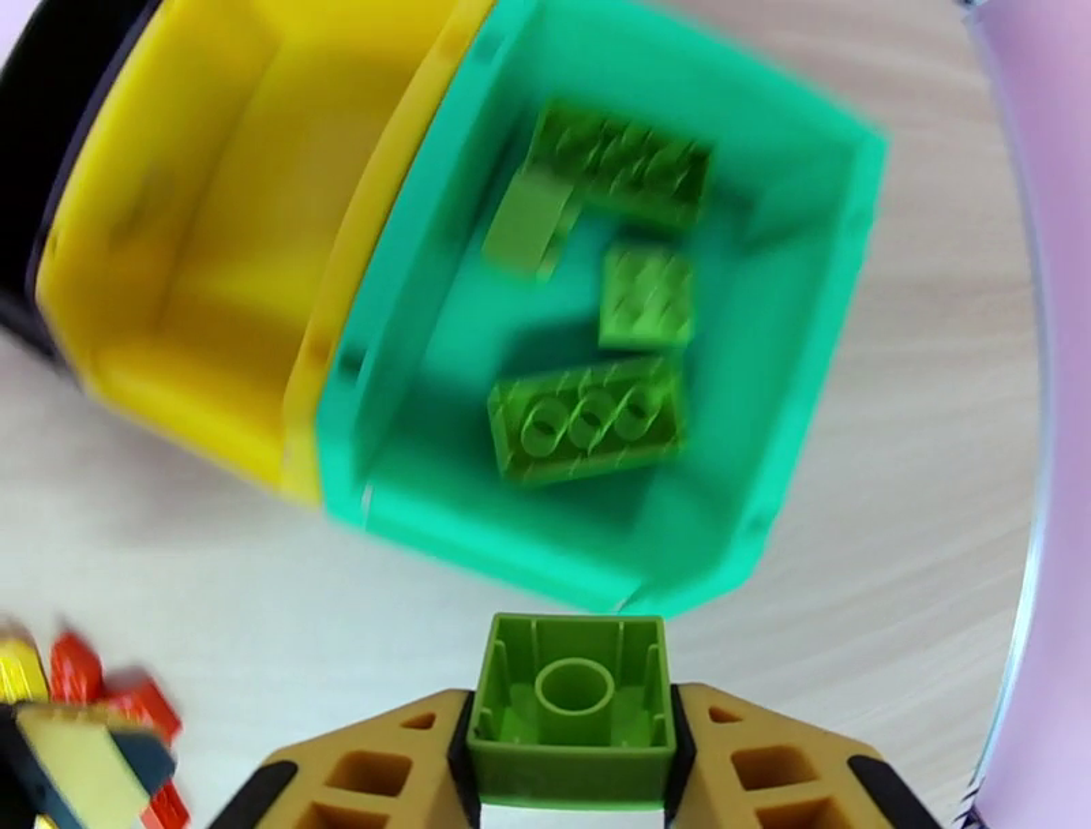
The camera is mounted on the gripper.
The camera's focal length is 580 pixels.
Judging by the photo, is the yellow bin at (259, 127) more to the left or more to the right than the small green brick at (649, 277)?
Options: right | left
Answer:
left
To reach the small green brick at (649, 277) in this image, which way should the yellow bin at (259, 127) go vertically?
Options: up | down
Answer:
down
With fingers that open to 7 centimeters, is the small green brick at (649, 277) too wide for the gripper to close around it?
Options: No | Yes
Answer:
No
